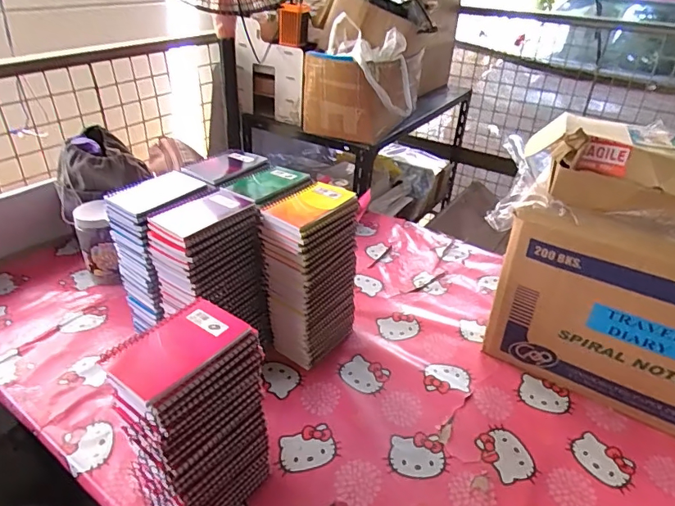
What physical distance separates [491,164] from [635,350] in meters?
1.44

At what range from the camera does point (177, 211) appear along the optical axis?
87.6cm

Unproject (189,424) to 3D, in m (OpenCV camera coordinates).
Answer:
(-0.149, 0.173, 0.469)

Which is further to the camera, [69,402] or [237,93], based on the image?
[237,93]

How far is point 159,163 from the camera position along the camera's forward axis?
3.871ft

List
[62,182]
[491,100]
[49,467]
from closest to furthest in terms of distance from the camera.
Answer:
1. [62,182]
2. [49,467]
3. [491,100]

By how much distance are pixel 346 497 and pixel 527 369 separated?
1.269 ft

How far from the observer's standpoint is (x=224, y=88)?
140.8cm

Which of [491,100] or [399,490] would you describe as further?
[491,100]

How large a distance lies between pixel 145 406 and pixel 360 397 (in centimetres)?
41.7

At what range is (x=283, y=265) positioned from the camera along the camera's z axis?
696 mm

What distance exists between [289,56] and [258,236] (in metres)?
0.76

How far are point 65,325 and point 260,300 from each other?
1.254ft

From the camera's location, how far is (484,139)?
2.07 metres

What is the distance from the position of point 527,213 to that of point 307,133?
2.684 feet

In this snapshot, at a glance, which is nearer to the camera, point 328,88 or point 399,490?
point 399,490

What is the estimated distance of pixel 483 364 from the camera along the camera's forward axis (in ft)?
2.74

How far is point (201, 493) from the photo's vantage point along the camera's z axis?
532 mm

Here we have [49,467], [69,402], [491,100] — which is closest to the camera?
[69,402]

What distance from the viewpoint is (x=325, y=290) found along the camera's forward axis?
2.453ft

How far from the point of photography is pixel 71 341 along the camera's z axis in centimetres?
83.2

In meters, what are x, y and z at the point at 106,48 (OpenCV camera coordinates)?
(-0.520, -0.459, 1.047)

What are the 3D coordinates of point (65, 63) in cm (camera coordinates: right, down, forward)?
(-59.4, -41.4, 101.6)
